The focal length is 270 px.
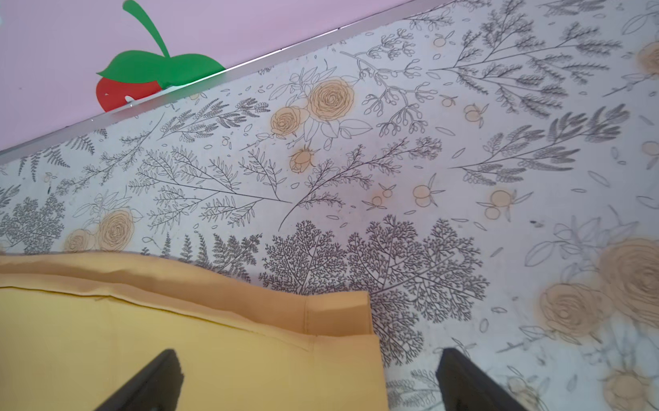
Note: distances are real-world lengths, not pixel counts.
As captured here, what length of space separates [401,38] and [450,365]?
0.237m

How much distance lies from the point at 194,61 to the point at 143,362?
26.0cm

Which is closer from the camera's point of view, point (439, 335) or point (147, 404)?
point (147, 404)

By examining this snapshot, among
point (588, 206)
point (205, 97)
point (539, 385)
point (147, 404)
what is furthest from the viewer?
point (205, 97)

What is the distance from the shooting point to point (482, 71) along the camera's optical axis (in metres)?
0.218

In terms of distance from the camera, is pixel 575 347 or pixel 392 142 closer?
pixel 575 347

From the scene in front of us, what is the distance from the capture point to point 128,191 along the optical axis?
0.236 meters

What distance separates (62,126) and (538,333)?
1.574 ft

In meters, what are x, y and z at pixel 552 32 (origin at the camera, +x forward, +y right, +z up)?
(0.219, 0.166, 0.121)

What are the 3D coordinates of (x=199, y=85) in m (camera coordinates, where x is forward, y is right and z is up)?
(0.269, -0.133, 0.114)

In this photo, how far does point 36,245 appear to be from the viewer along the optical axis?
0.233 m

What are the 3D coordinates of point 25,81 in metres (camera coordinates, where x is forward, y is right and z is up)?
(0.248, -0.302, 0.114)

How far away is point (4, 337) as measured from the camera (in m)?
0.196

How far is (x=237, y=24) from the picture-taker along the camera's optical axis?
252 mm

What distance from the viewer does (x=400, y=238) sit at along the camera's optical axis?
0.187 m

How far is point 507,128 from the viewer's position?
200 millimetres

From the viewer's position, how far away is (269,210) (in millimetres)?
208

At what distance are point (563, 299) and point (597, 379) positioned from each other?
0.124ft

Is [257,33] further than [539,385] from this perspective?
Yes

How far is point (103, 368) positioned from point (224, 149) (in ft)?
0.595

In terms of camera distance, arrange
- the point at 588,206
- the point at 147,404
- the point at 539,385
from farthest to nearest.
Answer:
1. the point at 588,206
2. the point at 539,385
3. the point at 147,404

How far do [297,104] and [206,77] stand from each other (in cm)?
12.3

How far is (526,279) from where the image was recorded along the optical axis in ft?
0.552
